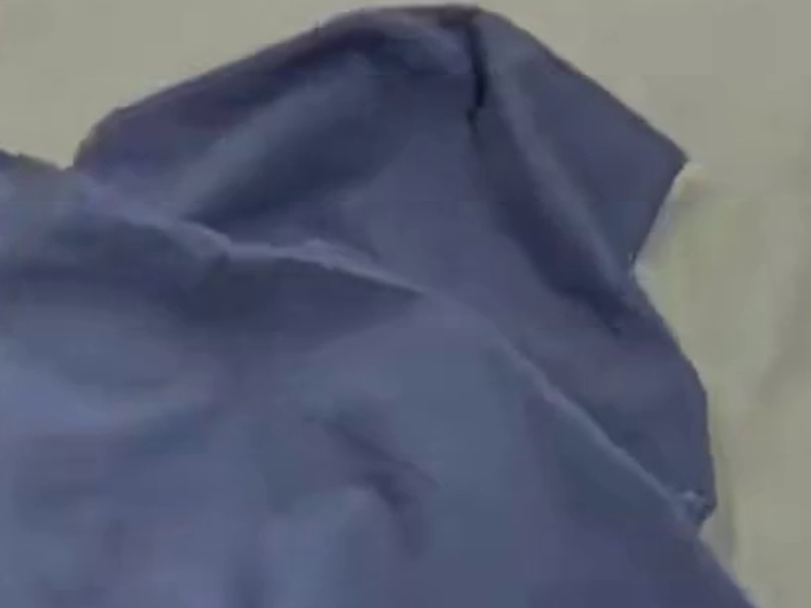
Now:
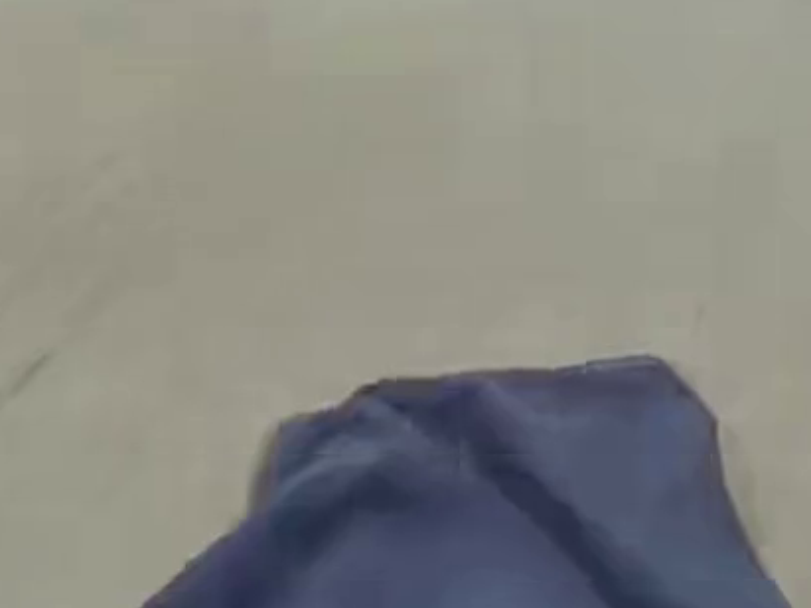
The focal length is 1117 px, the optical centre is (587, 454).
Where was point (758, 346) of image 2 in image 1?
[711, 196]
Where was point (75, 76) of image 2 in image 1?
out of view
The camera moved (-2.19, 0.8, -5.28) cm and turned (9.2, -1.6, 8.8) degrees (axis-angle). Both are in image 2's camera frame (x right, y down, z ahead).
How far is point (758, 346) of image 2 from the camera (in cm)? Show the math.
Match in image 1: (711, 196)
Lens distortion: small
Without the rotation = (711, 196) rotated by (-9.2, 1.6, -8.8) degrees = (713, 361)
Disparity in x = 713 - 758 = -45 px
Pixels from centre = 713 - 587 = 126 px
Depth = (focal length * move right - pixels from centre * move ahead) / disparity = (1117 * (-2.19) - 126 * (-5.28)) / (-45) = (-2446.23 - (-665.28)) / (-45) = -1780.95 / (-45) = 39.6 cm
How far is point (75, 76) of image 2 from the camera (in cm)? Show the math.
Match in image 1: out of view, so can't triangulate
Estimated depth: about 67.1 cm
